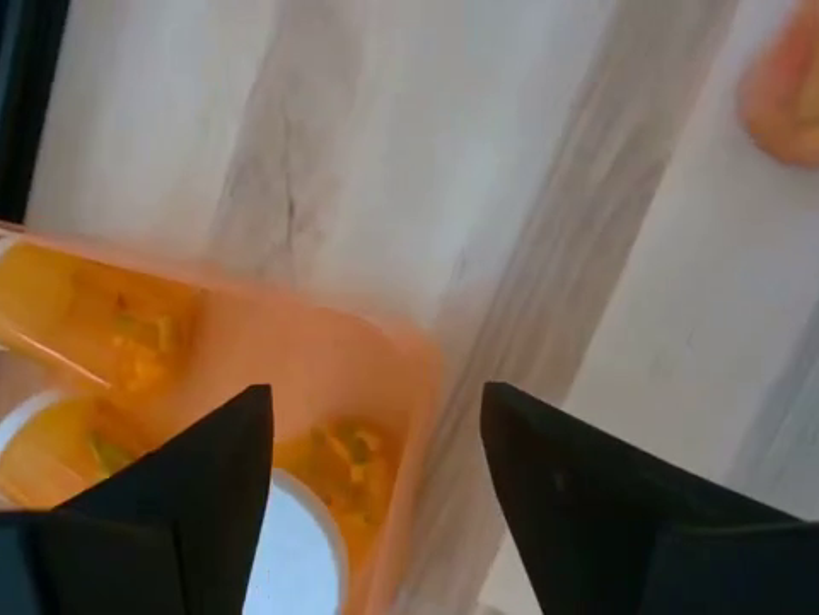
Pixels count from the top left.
- Which way do you tap the white cap near (299, 566), right or left in this view, to open the gap between it and the bottle near (807, 87)?
- Left
- If a text caption were centered exactly between the bottle near (807, 87) and the white cap near (299, 566), on which side of the caption would the white cap near (299, 566) be: left or right?
- Left
